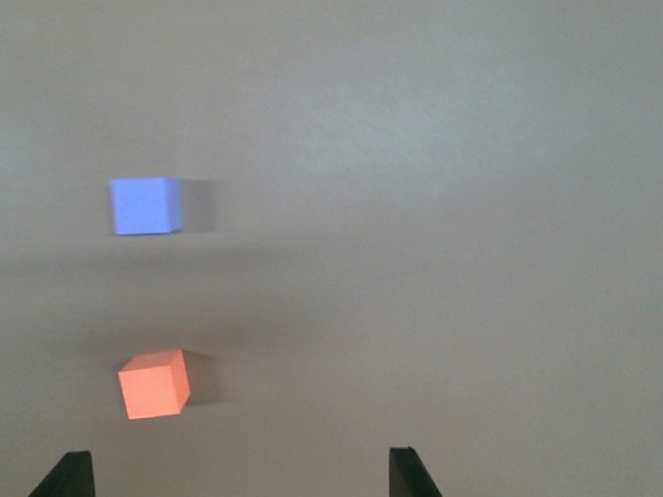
Prompt: Should a person facing the camera turn right to look at the blue block at x=146, y=205?
(A) yes
(B) no
Response: A

Prompt: Which way should I slide the picture under the crop box to centre the orange block at x=152, y=379, right or left?
(A) left
(B) right
Response: B

Prompt: If you stood opposite the camera facing the lens, which side is the orange block at x=152, y=379 on, right or left?
(A) left
(B) right
Response: B

Prompt: Would the horizontal pixel coordinate of the centre be larger than that of the blue block at x=146, y=205?
(A) yes
(B) no
Response: A

